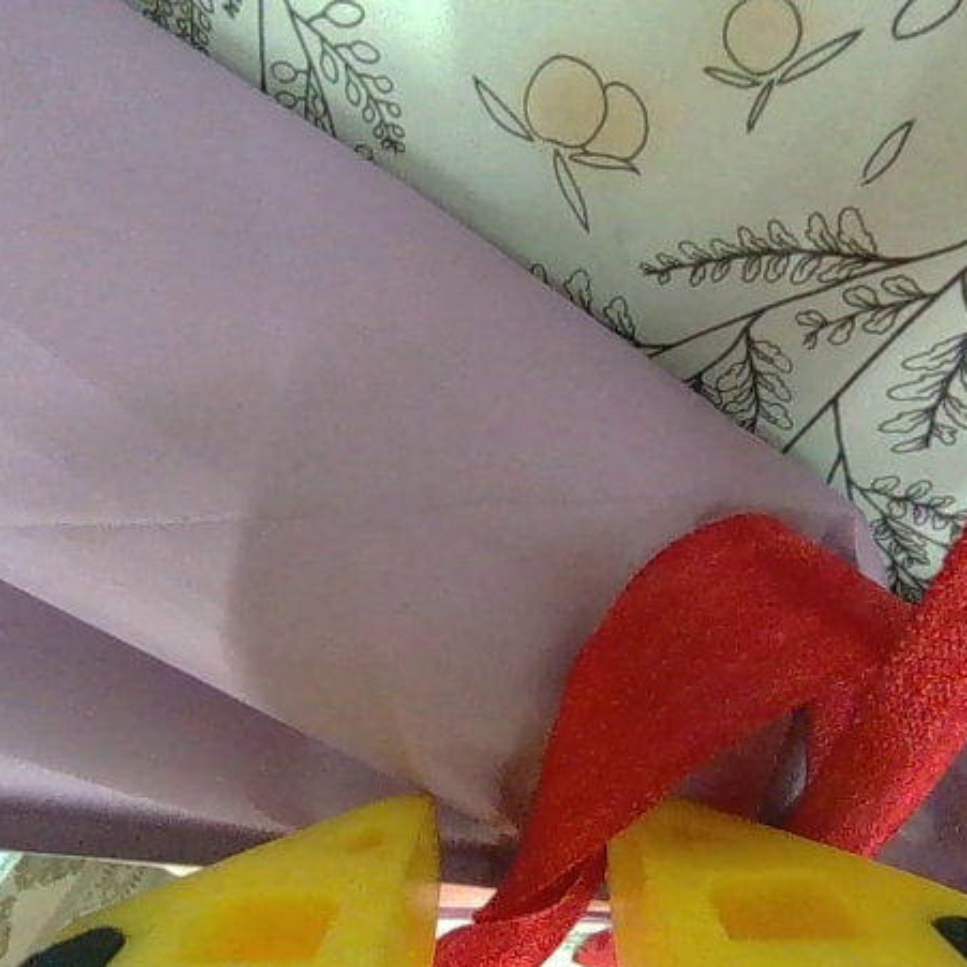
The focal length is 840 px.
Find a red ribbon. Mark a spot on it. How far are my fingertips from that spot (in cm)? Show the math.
Where the fingertips would meet: at (525, 832), depth ~ 9.3 cm
Red ribbon: at (745, 627), depth ~ 7.7 cm
Ahead = object depth - fingertip depth = 7.7 - 9.3 = -1.6 cm
Right of the fingertips ~ 2.0 cm
Down from the fingertips ~ -2.5 cm
Straight-line distance = sqrt(ahead**2 + right**2 + down**2) = sqrt((-1.6)**2 + 2.0**2 + (-2.5)**2) = 3.6 cm
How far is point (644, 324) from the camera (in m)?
0.102
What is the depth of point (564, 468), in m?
0.084
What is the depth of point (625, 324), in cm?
10.3
